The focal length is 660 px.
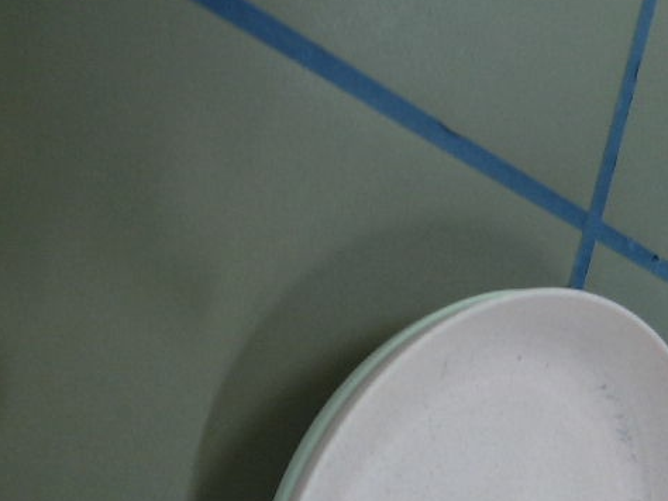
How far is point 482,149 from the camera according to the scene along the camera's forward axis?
0.28 metres

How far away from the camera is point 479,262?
10.99 inches

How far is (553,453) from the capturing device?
0.923ft

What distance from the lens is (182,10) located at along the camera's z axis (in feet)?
0.71

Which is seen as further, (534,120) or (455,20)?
(534,120)

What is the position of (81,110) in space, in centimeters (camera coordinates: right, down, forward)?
(-7.8, -4.3, 20.2)

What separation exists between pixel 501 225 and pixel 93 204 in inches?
6.62

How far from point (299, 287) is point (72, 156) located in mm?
89

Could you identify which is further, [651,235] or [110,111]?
[651,235]

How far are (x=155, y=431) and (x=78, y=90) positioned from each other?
11.1 centimetres

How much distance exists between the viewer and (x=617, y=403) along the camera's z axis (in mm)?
291

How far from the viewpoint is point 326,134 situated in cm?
24.4

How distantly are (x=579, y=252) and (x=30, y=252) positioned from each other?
0.24 m

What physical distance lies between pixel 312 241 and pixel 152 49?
8.5cm

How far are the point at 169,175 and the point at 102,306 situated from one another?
0.05 metres

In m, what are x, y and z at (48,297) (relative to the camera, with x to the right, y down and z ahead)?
(-0.087, 0.014, 0.197)

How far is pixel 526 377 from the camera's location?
0.27 metres

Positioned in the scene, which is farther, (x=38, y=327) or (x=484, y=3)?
(x=484, y=3)

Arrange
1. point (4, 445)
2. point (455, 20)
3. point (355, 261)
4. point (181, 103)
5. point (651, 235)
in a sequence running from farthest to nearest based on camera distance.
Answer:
point (651, 235) → point (455, 20) → point (355, 261) → point (181, 103) → point (4, 445)

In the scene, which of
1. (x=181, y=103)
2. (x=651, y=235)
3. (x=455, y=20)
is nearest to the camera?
(x=181, y=103)

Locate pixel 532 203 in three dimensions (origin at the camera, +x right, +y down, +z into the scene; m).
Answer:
(0.088, -0.021, 0.294)

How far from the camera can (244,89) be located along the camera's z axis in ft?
0.75

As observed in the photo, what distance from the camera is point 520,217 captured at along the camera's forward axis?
29.1 cm
